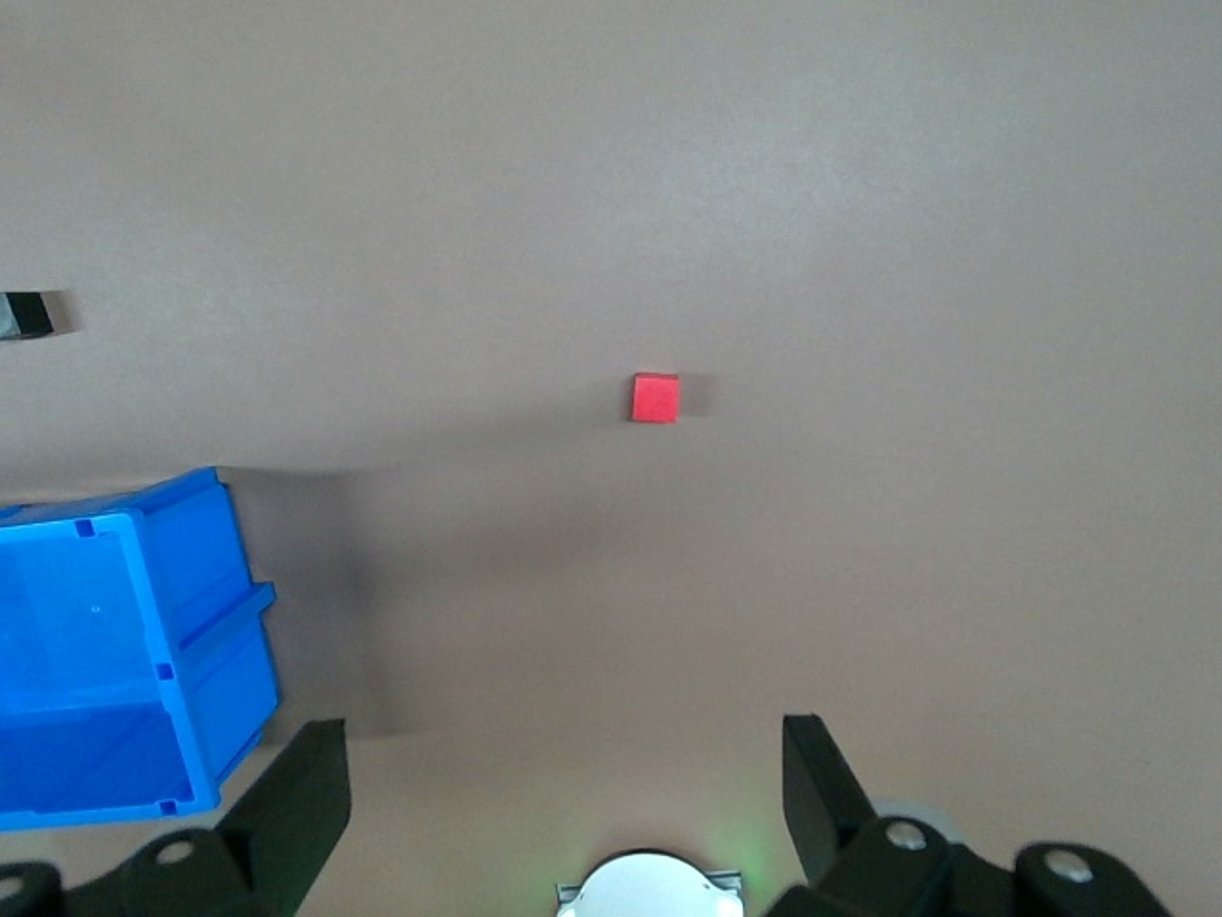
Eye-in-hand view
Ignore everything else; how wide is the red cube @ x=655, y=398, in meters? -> Close to 0.038 meters.
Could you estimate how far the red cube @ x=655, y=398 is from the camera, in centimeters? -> Roughly 59.3 centimeters.
